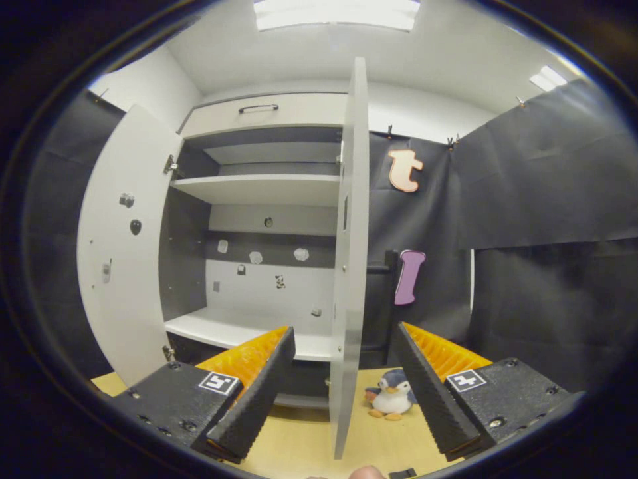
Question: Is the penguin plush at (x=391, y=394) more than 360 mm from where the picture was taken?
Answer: yes

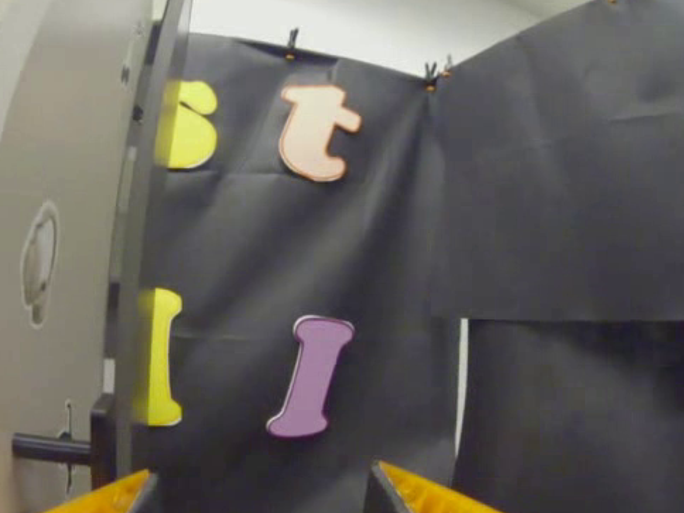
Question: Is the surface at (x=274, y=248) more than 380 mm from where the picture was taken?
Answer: yes

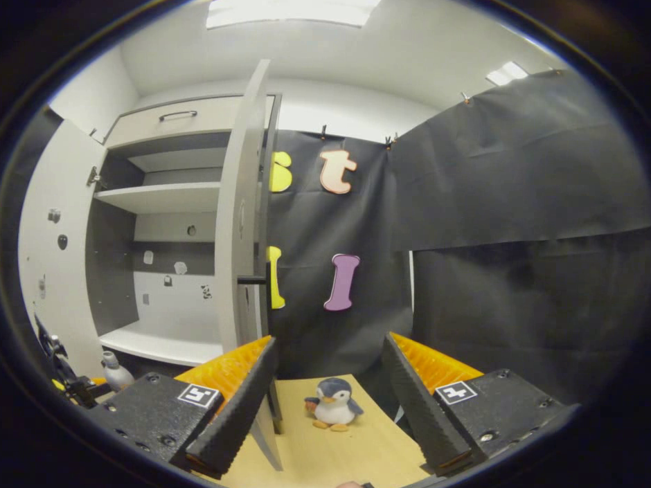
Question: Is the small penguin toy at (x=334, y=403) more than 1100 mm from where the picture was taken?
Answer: no

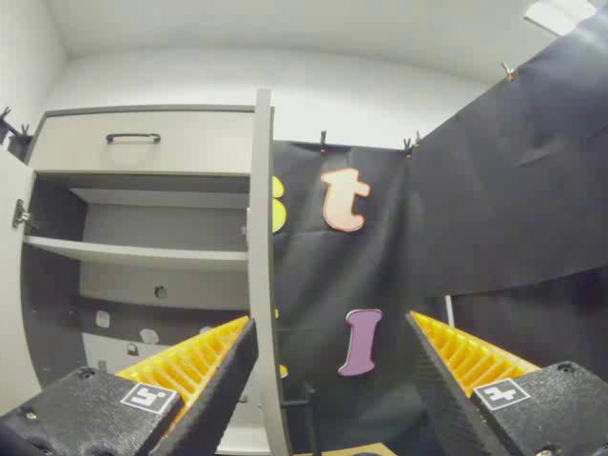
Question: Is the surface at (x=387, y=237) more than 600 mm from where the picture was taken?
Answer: yes

